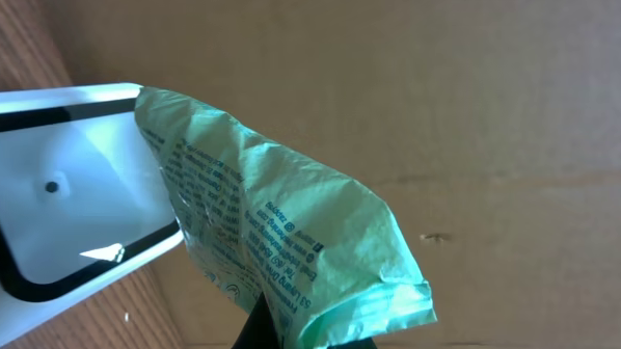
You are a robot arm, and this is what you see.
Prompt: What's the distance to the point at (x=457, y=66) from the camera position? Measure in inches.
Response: 7.4in

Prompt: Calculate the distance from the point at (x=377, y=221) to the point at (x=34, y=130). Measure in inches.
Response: 5.3in

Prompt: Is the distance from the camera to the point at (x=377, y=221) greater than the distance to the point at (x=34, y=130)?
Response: Nope

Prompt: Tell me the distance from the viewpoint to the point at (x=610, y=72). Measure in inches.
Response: 6.8in

